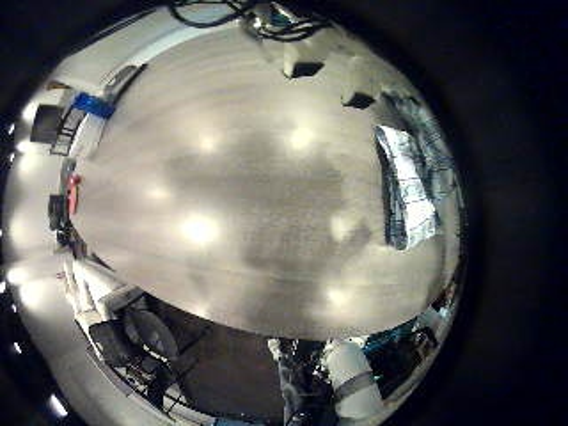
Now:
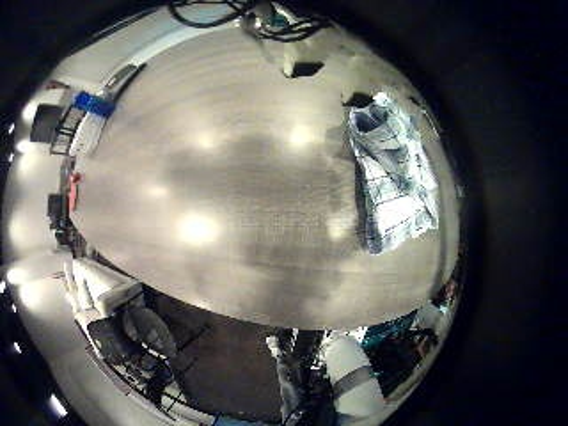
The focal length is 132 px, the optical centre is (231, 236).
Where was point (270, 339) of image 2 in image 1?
[272, 342]
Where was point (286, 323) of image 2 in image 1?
[291, 332]
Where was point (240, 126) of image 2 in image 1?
[245, 128]
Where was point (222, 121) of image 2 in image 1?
[224, 123]
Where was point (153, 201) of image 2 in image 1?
[154, 205]
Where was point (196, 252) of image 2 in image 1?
[198, 260]
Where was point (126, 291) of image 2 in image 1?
[127, 294]
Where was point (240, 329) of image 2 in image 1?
[242, 332]
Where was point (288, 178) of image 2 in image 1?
[295, 183]
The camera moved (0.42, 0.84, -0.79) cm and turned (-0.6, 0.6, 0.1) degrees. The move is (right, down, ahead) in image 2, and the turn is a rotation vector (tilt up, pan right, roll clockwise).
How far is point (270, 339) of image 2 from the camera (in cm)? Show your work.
Same point in image 1: (272, 342)
Lens distortion: too large to triangulate
Depth by eye: about 95.6 cm
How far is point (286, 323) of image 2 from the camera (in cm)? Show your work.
Same point in image 1: (291, 332)
Lens distortion: too large to triangulate
Depth by eye: about 17.2 cm
